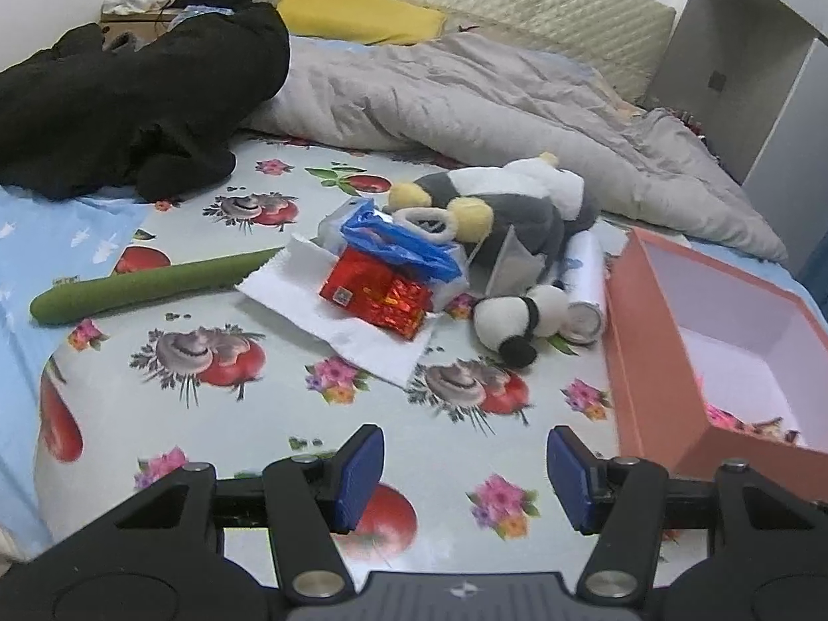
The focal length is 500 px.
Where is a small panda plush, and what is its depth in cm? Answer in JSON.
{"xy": [506, 322], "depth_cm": 49.7}
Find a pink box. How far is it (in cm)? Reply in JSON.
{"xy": [750, 355], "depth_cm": 67.3}
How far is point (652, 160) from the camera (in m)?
1.112
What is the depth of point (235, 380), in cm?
38.6
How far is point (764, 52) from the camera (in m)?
1.719
